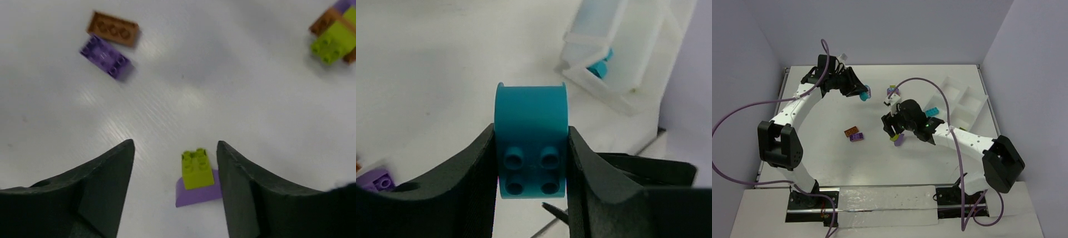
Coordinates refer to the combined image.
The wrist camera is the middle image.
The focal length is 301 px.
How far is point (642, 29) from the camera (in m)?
0.496
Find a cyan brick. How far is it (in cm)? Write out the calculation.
Position in the image: (529, 150)
Edge pixels: (531, 87), (531, 198)
Span in the image = 198 - 87 = 111 px
True span ≈ 4.9 cm
Depth = focal length * true span / span in the image = 301 * 4.9 / 111 = 13.3 cm
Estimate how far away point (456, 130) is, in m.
0.353
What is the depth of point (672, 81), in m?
0.783
